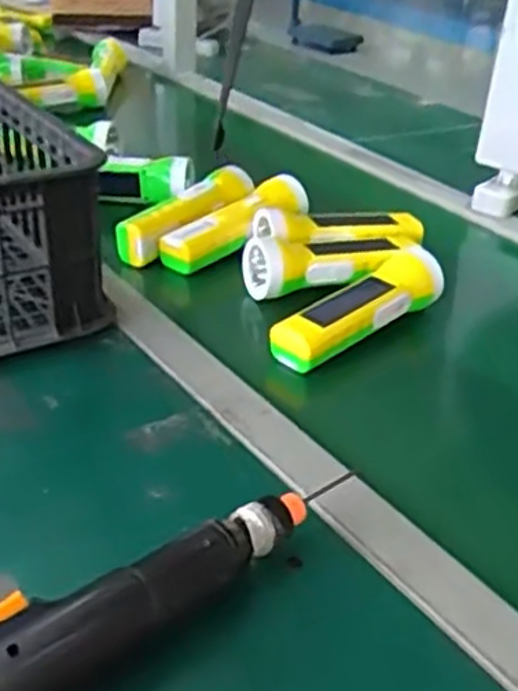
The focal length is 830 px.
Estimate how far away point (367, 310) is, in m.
0.666
